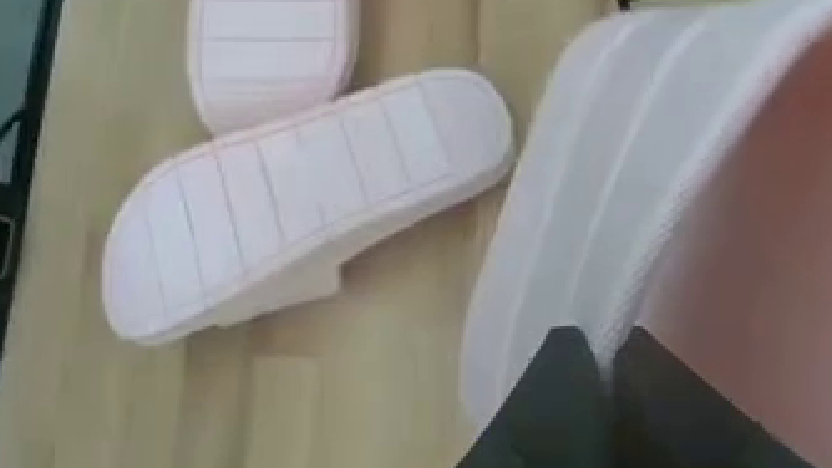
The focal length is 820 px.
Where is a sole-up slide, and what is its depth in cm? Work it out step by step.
Position in the image: (245, 220)
Endpoints: (103, 275), (511, 136)
Apparent size = sqrt((511 - 103)**2 + (275 - 136)**2) = 431 px
Actual size ~ 23.9 cm
Depth = focal length * actual size / apparent size = 820 * 23.9 / 431 = 45.5 cm
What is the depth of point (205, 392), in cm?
49.8
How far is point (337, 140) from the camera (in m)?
0.456
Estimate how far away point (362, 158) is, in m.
0.450
